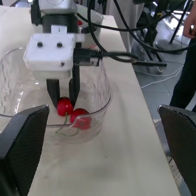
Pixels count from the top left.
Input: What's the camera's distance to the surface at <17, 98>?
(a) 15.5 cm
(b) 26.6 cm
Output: b
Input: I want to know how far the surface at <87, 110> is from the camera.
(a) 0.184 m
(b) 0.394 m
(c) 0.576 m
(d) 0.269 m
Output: d
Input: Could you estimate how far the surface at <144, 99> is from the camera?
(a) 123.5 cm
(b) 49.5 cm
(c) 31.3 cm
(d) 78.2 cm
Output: c
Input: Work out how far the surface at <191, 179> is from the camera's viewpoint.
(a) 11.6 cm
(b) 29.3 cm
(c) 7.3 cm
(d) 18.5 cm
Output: c
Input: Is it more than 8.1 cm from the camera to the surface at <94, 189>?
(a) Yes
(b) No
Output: a
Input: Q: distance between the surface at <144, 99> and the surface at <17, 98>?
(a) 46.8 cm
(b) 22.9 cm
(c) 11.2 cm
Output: b
